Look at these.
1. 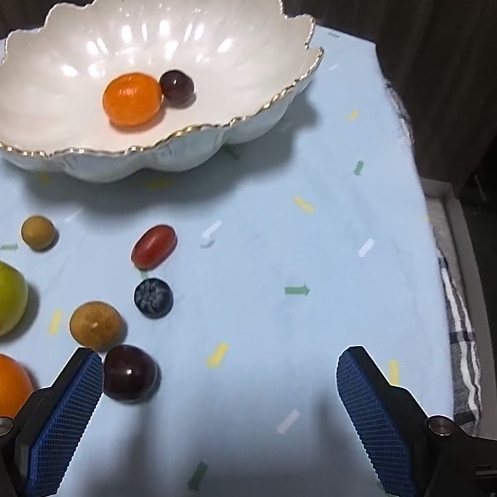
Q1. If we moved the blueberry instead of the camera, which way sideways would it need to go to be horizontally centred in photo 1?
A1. right

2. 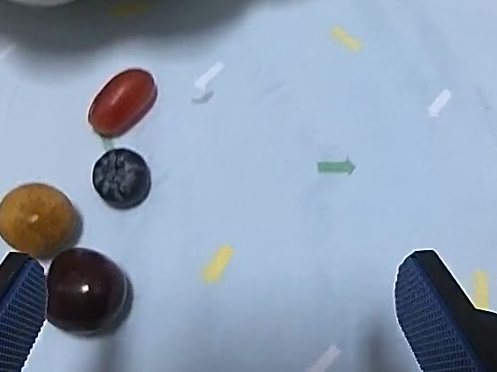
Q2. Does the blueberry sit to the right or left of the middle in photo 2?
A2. left

